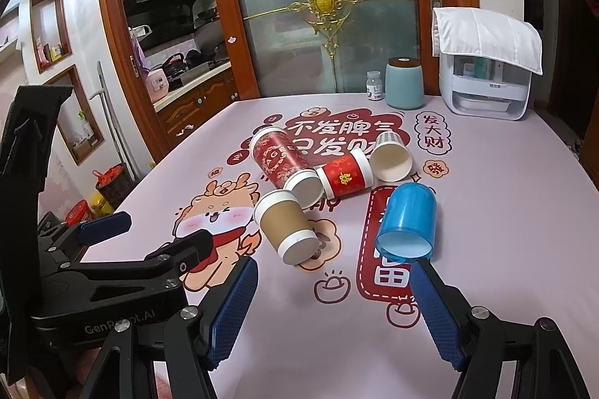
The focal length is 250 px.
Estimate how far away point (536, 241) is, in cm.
29.3
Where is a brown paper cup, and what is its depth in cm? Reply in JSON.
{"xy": [285, 225], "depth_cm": 31.0}
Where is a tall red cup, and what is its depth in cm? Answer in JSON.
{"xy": [284, 162], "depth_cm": 39.5}
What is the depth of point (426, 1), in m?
0.55
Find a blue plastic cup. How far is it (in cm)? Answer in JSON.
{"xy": [408, 220], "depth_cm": 29.2}
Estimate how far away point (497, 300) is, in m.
0.25
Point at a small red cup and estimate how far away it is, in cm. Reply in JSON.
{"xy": [345, 176], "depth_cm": 38.4}
